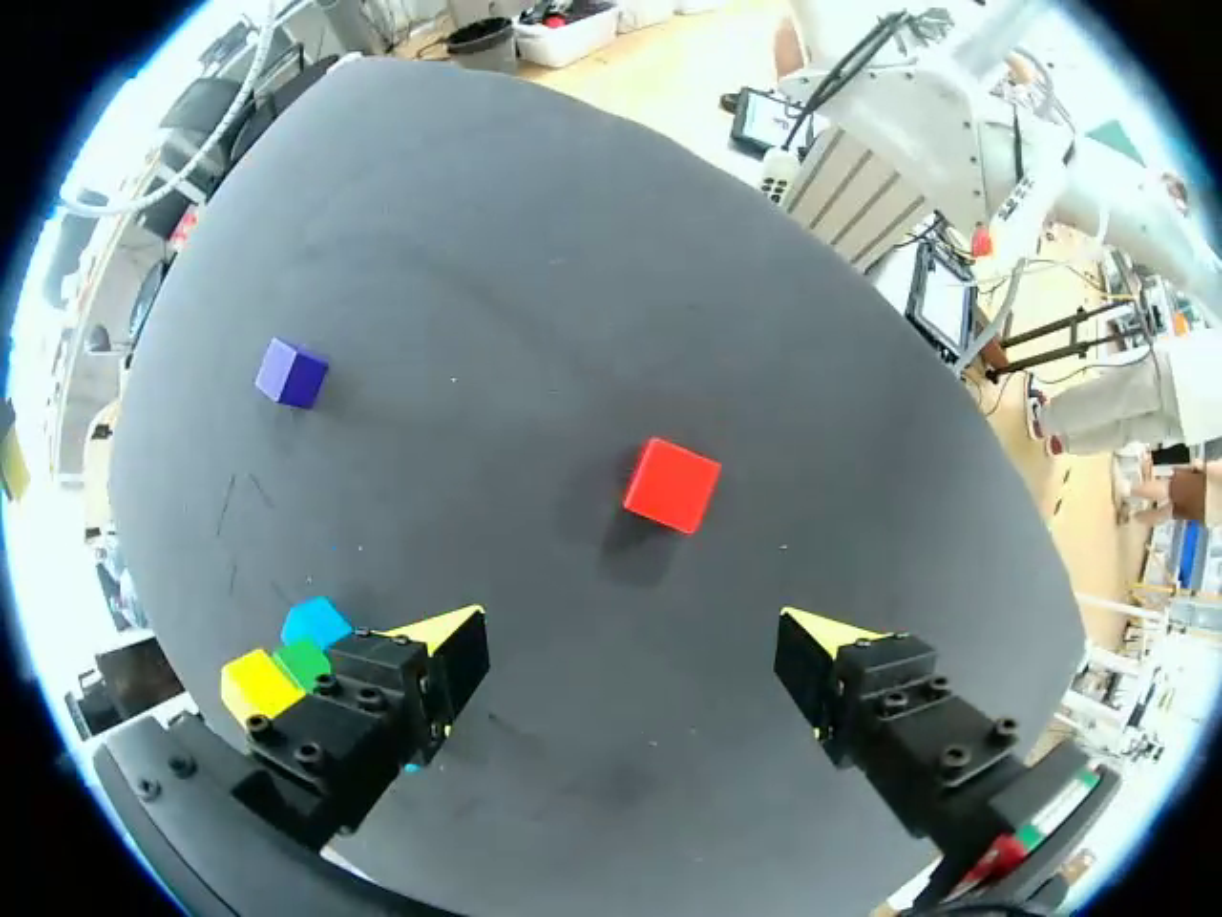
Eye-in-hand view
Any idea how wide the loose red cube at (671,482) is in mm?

The loose red cube at (671,482) is approximately 32mm in width.

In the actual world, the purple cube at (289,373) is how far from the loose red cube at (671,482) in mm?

A straight line from the purple cube at (289,373) to the loose red cube at (671,482) would be 206mm long.

